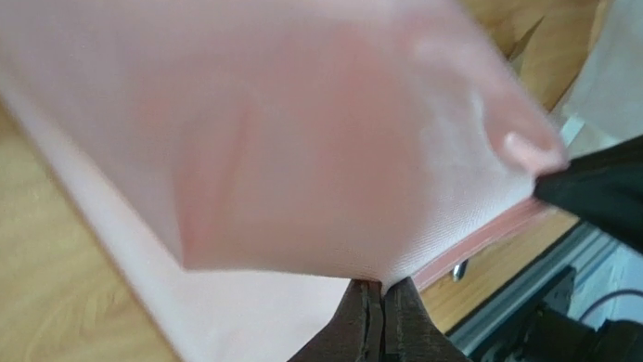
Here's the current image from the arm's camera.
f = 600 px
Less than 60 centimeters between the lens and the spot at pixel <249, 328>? yep
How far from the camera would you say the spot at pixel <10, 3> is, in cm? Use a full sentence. From the viewpoint of this photo, the spot at pixel <10, 3> is 20.6 centimeters away.
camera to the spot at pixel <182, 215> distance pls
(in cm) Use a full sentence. The range from the camera to the spot at pixel <182, 215> is 25.0 centimeters.
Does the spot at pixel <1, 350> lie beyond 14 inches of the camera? nope
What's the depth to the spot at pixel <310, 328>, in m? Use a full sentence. Relative to the camera, the spot at pixel <310, 328> sits at a depth of 0.359 meters.
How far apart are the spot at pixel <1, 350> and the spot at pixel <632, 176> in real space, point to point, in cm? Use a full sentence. distance from the spot at pixel <1, 350> to the spot at pixel <632, 176> is roughly 28.9 centimeters
